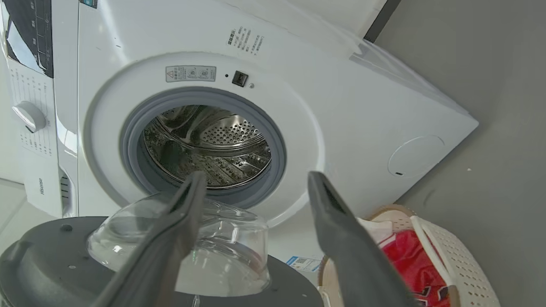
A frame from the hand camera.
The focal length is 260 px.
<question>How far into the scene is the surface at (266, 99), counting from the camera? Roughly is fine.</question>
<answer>0.47m</answer>
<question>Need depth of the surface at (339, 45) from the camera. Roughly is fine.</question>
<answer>0.47m</answer>
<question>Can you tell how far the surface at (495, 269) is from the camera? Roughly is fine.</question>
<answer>0.45m</answer>
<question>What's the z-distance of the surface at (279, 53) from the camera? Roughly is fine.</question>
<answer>0.40m</answer>
